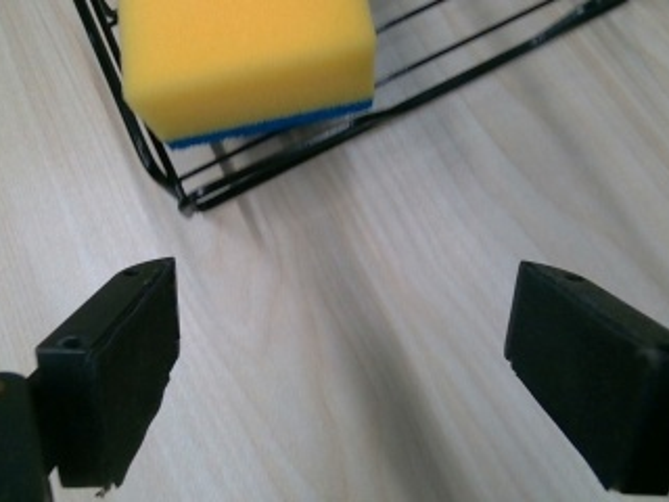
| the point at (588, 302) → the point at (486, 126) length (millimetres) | 123 |
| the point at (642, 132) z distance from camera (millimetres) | 180 |
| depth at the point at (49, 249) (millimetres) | 179 |
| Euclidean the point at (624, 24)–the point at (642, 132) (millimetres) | 48 |
